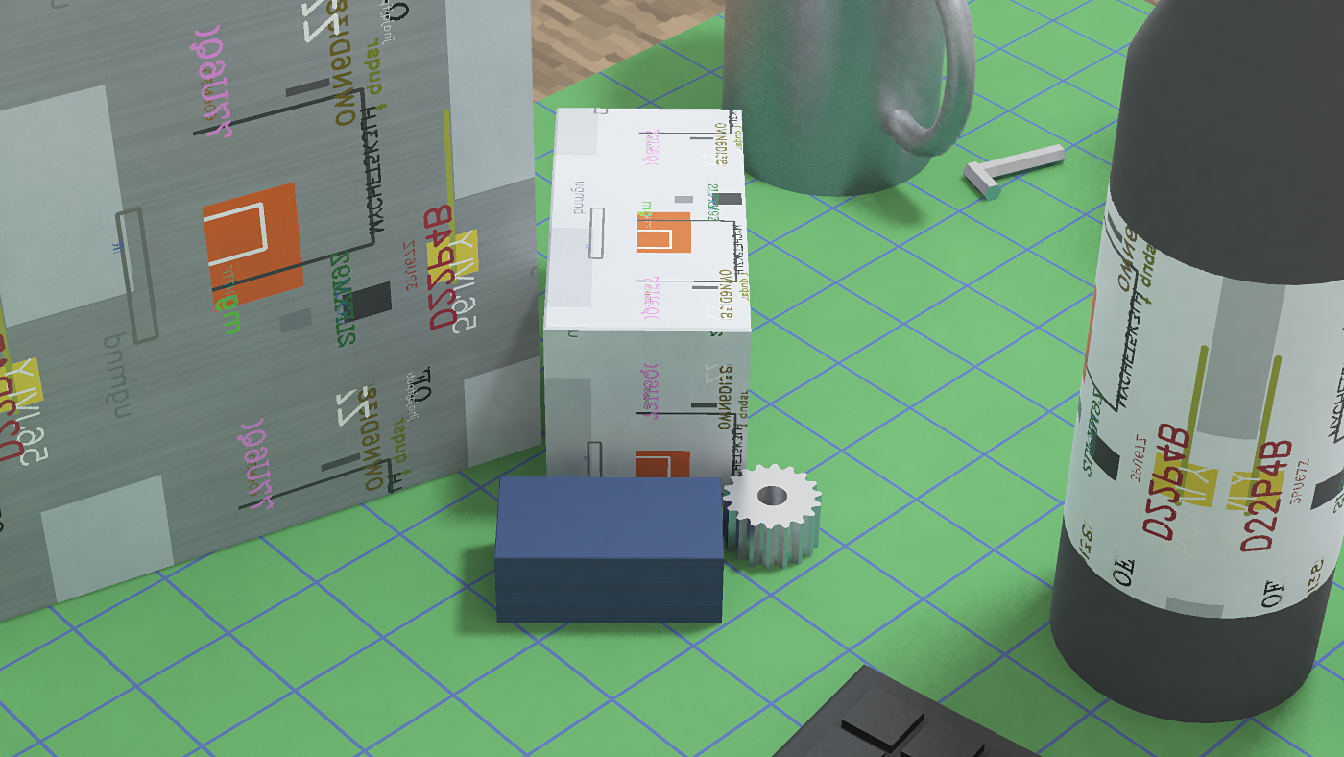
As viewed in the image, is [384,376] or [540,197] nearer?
[384,376]

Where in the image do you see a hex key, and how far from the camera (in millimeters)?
[1010,168], 929 millimeters

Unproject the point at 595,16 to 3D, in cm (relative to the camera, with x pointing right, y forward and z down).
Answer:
(-7.4, 254.5, -35.3)

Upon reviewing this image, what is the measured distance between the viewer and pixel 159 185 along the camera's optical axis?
0.689 meters

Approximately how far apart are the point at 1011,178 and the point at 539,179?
0.169 meters

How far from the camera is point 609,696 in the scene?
2.383ft

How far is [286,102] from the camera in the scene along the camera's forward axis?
2.275 feet

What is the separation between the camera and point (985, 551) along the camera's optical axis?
77.5cm

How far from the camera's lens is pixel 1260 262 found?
62.5 centimetres

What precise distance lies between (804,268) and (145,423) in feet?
0.830

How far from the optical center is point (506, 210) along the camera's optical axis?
2.465ft

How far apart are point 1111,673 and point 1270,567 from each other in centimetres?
6.0

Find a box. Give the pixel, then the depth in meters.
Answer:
[647, 295], 0.761 meters

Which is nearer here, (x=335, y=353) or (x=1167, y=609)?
(x=1167, y=609)

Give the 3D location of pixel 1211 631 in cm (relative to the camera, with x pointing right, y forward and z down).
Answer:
(14.5, 69.9, 6.8)

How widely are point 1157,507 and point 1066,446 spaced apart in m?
0.135

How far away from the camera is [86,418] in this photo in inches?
28.35

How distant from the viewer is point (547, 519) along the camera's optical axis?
2.448 ft
